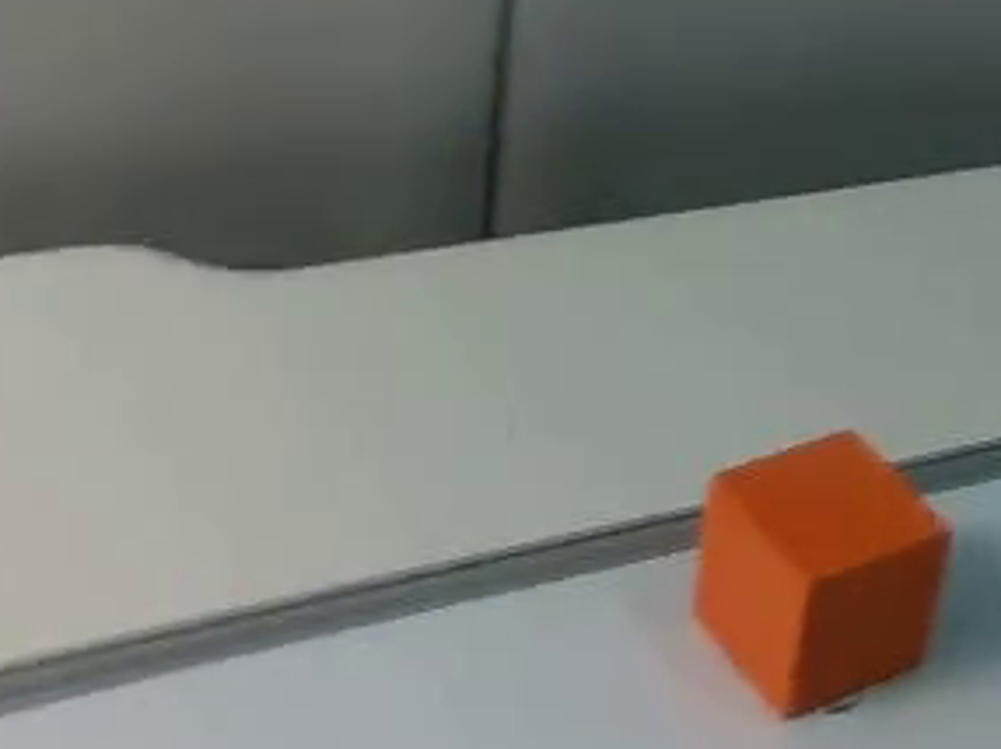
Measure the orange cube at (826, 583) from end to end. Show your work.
Physical size ≈ 6.8 cm
Endpoints: (782, 452), (861, 687)
Apparent size = √((861 - 782)² + (687 - 452)²) = 248 px
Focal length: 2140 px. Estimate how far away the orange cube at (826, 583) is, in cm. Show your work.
Depth = focal length · physical size / apparent size = 2140 · 6.8 / 248 = 58.7 cm
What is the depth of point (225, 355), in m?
0.689
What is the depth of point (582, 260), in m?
0.754
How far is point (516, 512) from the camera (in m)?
0.645
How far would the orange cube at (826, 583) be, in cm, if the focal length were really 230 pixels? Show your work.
Depth = focal length · physical size / apparent size = 230 · 6.8 / 248 = 6.3 cm
